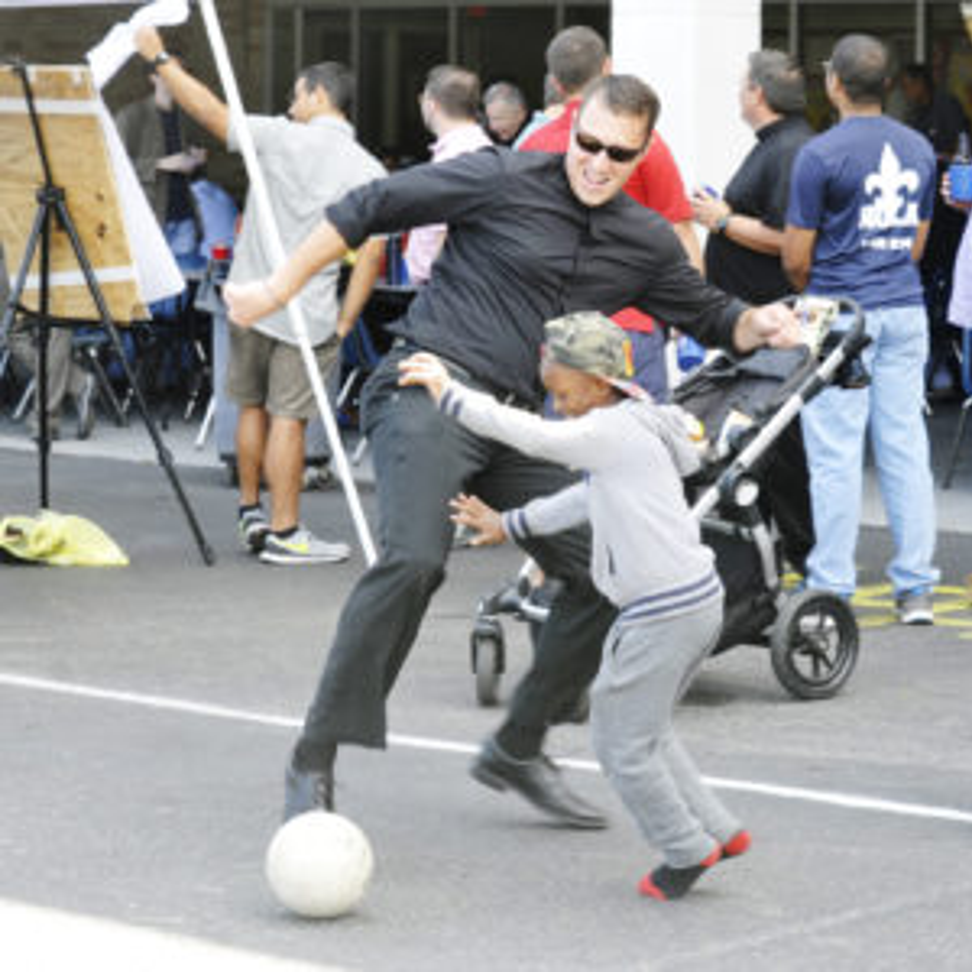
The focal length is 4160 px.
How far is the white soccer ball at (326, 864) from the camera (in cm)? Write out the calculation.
Edges: (264, 864), (374, 864)
Actual size ≈ 23.3 cm
Size in the image = 374 − 264 = 110 px
Depth = focal length × actual size ÷ size in the image = 4160 × 23.3 ÷ 110 = 881.2 cm
